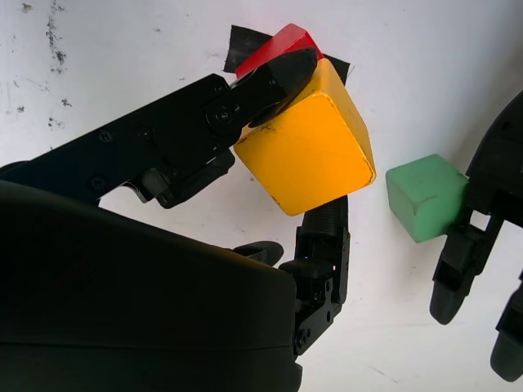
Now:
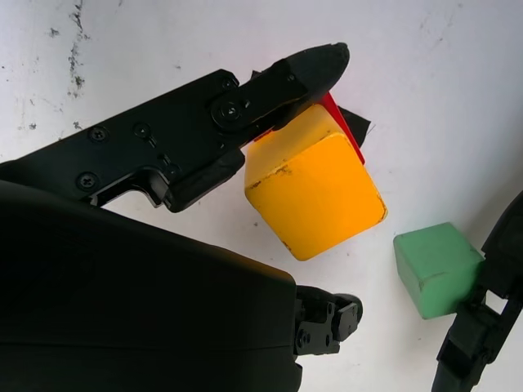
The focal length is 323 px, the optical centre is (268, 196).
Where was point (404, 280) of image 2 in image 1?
[397, 212]
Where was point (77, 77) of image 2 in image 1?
[58, 53]
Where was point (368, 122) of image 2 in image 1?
[348, 64]
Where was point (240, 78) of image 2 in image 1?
[221, 35]
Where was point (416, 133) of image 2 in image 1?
[394, 70]
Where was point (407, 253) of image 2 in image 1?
[397, 186]
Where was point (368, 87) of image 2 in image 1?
[345, 29]
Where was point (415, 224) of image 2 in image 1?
[402, 159]
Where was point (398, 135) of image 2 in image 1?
[378, 73]
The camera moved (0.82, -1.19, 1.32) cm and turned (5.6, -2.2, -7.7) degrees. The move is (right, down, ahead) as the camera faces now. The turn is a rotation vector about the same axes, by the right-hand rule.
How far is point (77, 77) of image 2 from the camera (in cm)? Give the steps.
Match in image 1: (58, 53)
Lens distortion: small
Corrected for the turn = (58, 53) rotated by (-5.6, 2.2, 7.7) degrees = (101, 68)
Shift in x = 101 - 77 = 24 px
Pixels from centre = 101 - 268 = -167 px
Depth = (focal length × move right - pixels from centre × move ahead) / shift = (323 × 0.82 - (-167) × 1.32) / 24 = (264.86 - (-220.44)) / 24 = 485.3 / 24 = 20.2 cm
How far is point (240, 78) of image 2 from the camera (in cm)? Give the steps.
Match in image 1: (221, 35)
Lens distortion: small
Corrected for the turn = (221, 35) rotated by (-5.6, 2.2, 7.7) degrees = (254, 69)
Shift in x = 254 - 240 = 14 px
Pixels from centre = 254 - 268 = -14 px
Depth = (focal length × move right - pixels from centre × move ahead) / shift = (323 × 0.82 - (-14) × 1.32) / 14 = (264.86 - (-18.48)) / 14 = 283.34 / 14 = 20.2 cm
